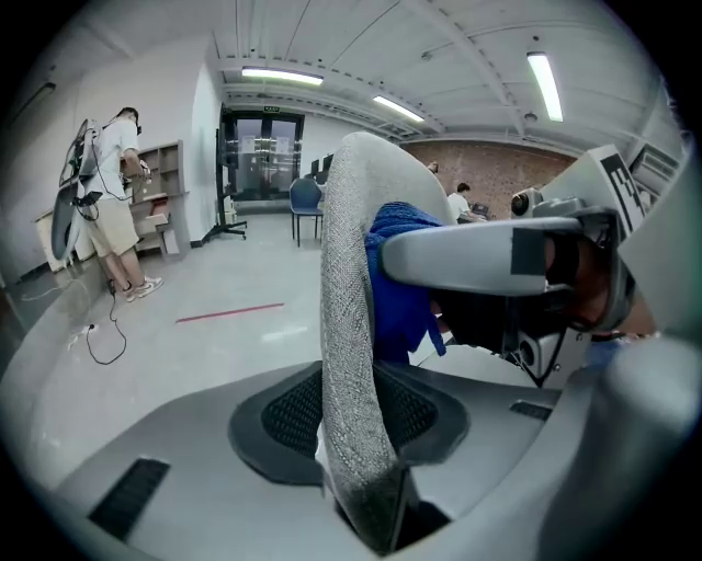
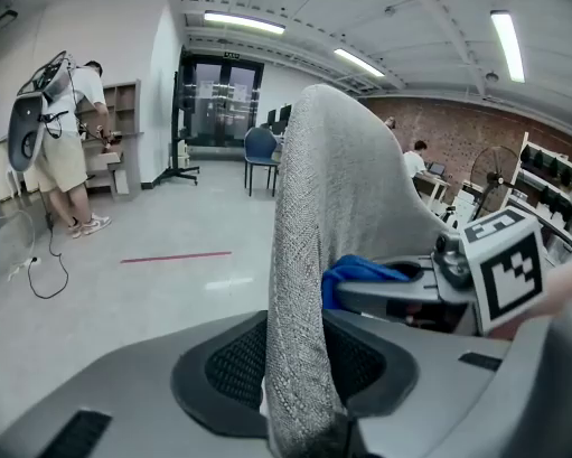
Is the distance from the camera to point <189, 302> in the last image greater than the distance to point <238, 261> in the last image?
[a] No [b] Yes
a
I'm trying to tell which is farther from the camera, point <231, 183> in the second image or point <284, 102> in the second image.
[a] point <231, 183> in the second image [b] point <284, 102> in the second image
b
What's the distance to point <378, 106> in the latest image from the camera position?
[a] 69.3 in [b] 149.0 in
b
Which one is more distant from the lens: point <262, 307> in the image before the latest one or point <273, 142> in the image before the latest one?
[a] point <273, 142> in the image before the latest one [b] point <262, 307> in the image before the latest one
a
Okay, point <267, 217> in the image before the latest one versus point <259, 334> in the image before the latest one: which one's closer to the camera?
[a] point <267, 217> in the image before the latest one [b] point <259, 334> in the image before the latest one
b
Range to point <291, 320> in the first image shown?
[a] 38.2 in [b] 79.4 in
a
